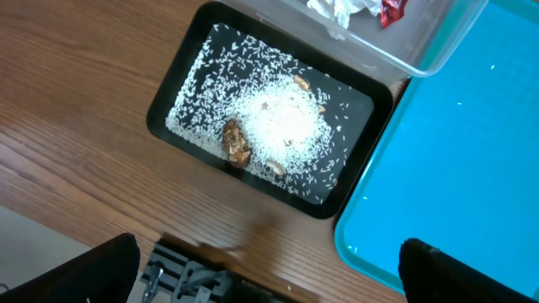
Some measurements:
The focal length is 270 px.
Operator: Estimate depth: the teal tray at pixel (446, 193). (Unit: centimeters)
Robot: 37.0 centimeters
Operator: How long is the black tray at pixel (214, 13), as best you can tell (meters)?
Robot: 0.285 meters
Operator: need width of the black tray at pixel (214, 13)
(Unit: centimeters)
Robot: 19.7 centimeters
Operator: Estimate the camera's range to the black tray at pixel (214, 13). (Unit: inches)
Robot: 13.9 inches
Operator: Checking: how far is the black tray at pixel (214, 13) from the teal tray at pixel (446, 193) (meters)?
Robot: 0.393 meters
